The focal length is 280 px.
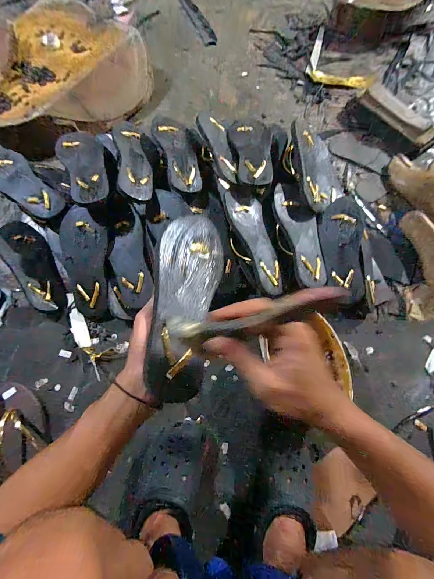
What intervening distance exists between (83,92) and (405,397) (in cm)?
103.5

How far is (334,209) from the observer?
24.30 inches

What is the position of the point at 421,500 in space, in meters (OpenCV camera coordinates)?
(0.175, 0.180, 0.238)

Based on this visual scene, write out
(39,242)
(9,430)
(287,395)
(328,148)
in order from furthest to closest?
(328,148) > (39,242) > (9,430) > (287,395)

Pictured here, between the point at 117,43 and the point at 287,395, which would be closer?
the point at 287,395

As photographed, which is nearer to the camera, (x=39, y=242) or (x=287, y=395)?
(x=287, y=395)

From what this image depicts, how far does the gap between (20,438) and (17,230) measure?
436 mm

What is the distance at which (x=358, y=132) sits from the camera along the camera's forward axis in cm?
78.6

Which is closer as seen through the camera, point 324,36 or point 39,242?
point 39,242

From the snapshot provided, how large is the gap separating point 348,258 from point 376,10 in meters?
0.80

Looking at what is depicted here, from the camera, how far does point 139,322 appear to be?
12.18 inches

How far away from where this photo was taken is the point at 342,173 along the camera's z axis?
2.444 feet

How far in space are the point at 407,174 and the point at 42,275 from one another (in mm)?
892

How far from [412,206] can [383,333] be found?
325mm

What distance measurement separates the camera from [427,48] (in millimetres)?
850

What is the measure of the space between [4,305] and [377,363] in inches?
31.72

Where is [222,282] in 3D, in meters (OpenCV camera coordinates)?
(0.012, -0.015, 0.621)

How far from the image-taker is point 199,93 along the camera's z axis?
2.691 feet

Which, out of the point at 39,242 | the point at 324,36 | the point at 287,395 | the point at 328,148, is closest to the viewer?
the point at 287,395

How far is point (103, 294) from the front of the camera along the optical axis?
592 millimetres

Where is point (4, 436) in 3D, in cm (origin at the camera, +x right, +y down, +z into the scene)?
(-37.0, 25.5, 48.6)

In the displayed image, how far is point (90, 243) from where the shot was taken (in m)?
0.58

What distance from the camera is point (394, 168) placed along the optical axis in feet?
2.38
